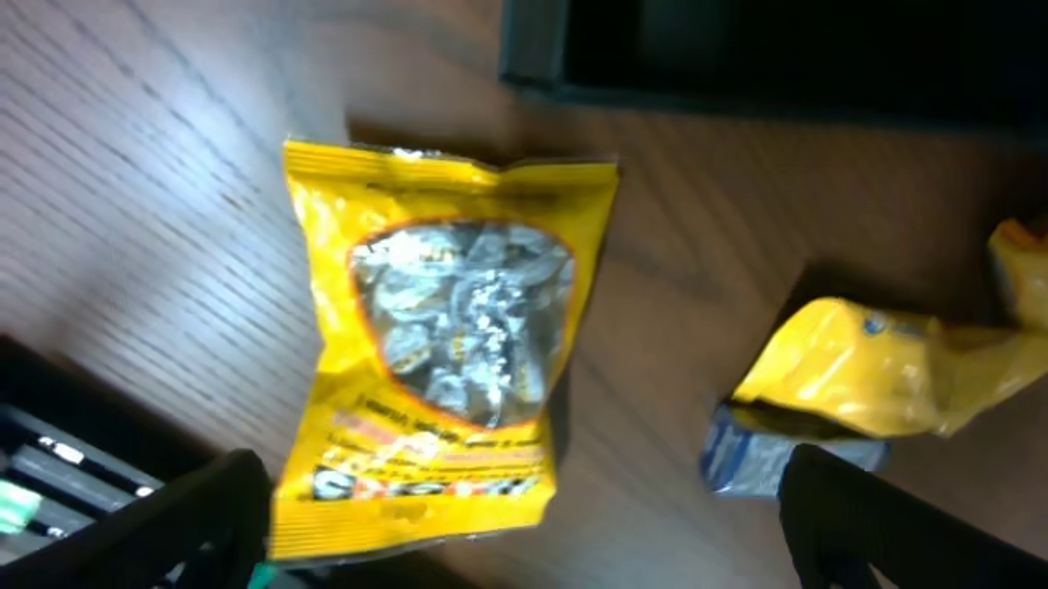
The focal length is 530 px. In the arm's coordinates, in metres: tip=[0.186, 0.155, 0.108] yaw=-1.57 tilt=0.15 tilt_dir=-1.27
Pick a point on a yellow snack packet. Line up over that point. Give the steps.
Yellow snack packet: at (436, 385)
Going straight down, the gripper lands at: (481, 294)
Offset right in the image ~ -0.017 m
Offset up in the image ~ -0.033 m
Image right, in the arm's axes = (cos(yaw), sin(yaw)) = (cos(-1.57), sin(-1.57)) = (0.001, -1.000)
Image up, in the arm's axes = (-sin(yaw), cos(yaw)) = (1.000, 0.001)
Move = offset right * image right + offset up * image up = -0.017 * (0.001, -1.000) + (-0.033) * (1.000, 0.001) = (-0.033, 0.017) m
New position = tip + move = (0.186, 0.155) + (-0.033, 0.017) = (0.153, 0.172) m
Length of the move = sqrt((-0.033)**2 + 0.017**2) = 0.037 m
Lined up already (within 0.02 m)? 0.037 >= 0.02, so no
